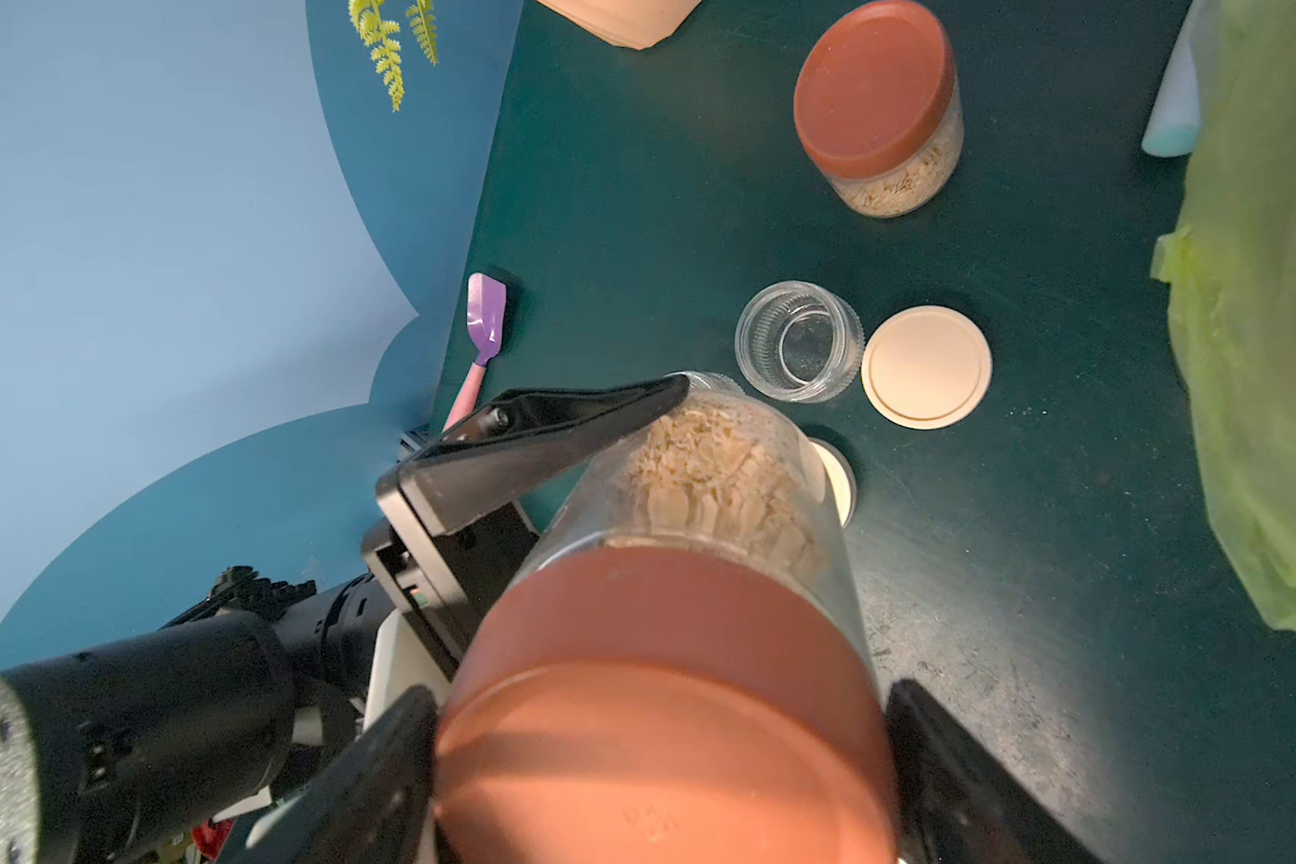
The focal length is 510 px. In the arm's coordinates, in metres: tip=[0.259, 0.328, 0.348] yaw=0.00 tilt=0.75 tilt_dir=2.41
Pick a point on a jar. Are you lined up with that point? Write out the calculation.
Jar: at (880, 115)
Going straight down, the gripper lands at: (649, 716)
Gap right in the image ~ 0.000 m
Gap up in the image ~ 0.209 m
Image right, in the arm's axes = (cos(yaw), sin(yaw)) = (cos(0.00), sin(0.00)) = (1.000, 0.000)
Image up, in the arm's axes = (-sin(yaw), cos(yaw)) = (0.000, 1.000)
Move = gap right * image right + gap up * image up = 0.000 * (1.000, 0.000) + 0.209 * (0.000, 1.000) = (0.000, 0.209) m
New position = tip + move = (0.259, 0.328) + (0.000, 0.209) = (0.259, 0.537) m
Length of the move = sqrt(0.000**2 + 0.209**2) = 0.209 m
Lined up (within 0.02 m)? 0.209 >= 0.02, so no
